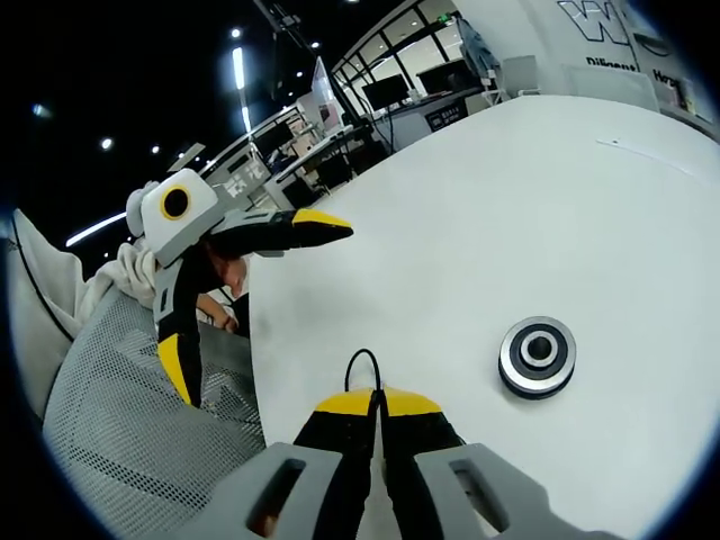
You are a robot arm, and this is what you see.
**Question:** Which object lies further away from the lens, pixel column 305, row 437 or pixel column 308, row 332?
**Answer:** Of pixel column 305, row 437 and pixel column 308, row 332, the one with the larger depth is pixel column 308, row 332.

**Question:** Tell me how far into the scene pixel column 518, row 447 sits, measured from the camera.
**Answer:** Relative to the camera, pixel column 518, row 447 sits at a depth of 7.6 cm.

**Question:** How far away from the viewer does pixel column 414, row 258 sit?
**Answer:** The range from the camera to pixel column 414, row 258 is 21.8 cm.

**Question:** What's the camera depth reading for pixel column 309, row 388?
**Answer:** The estimated depth of pixel column 309, row 388 from the camera is 16.5 cm.

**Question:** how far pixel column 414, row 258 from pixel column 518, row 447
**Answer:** The real-world distance between pixel column 414, row 258 and pixel column 518, row 447 is approximately 17.6 cm.

